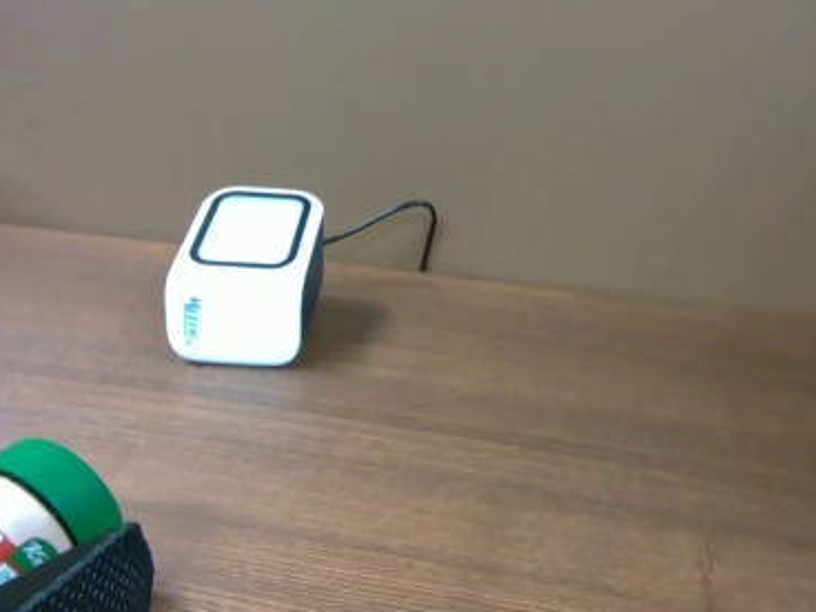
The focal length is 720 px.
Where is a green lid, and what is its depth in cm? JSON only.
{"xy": [38, 462], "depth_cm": 28.7}
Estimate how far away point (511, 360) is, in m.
0.52
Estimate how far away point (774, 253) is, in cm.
60.1
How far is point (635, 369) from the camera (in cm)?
51.9
